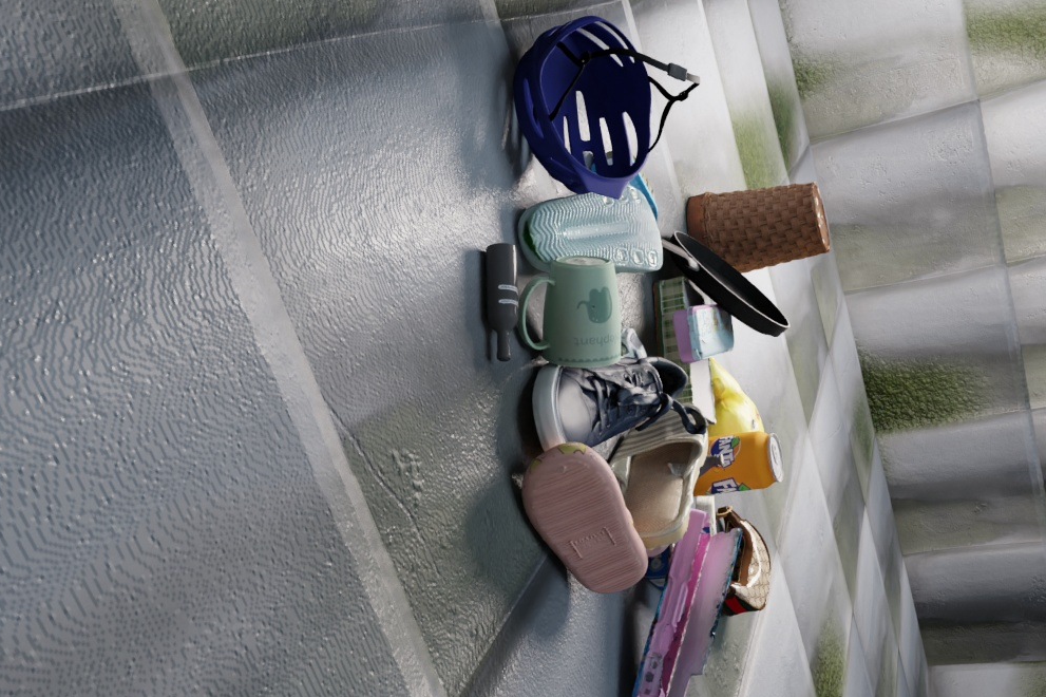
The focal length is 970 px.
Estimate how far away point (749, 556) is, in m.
1.424
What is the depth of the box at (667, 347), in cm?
139.9
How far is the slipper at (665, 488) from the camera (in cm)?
112.1
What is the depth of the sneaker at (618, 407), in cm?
105.9
